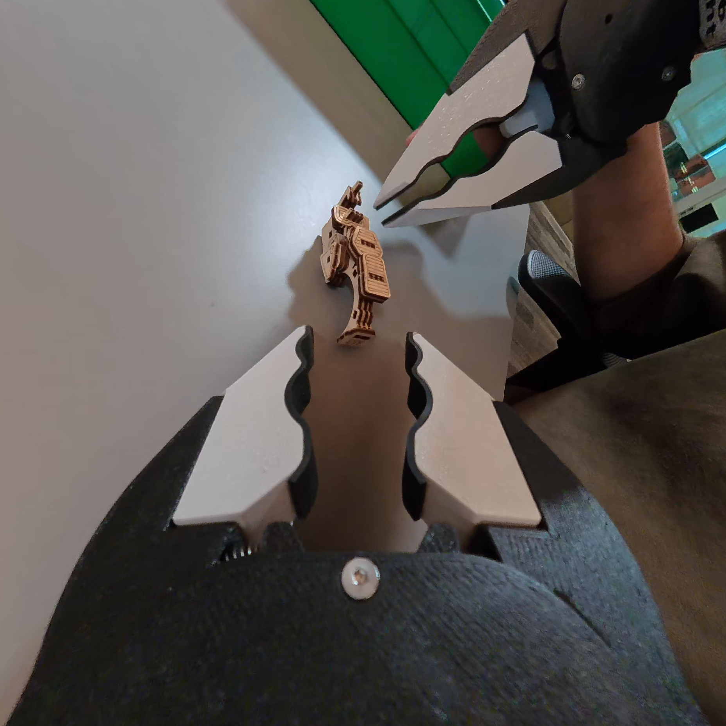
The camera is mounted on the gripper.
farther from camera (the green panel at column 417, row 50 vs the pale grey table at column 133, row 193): The green panel.
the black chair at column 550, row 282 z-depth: 34.5 cm.
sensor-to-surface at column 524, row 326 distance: 206.5 cm.
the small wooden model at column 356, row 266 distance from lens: 16.2 cm.
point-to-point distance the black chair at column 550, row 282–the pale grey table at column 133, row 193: 37.1 cm.
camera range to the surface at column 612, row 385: 26.5 cm.
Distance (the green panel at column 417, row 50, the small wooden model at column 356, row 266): 28.2 cm.
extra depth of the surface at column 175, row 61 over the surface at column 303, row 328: 5.0 cm.
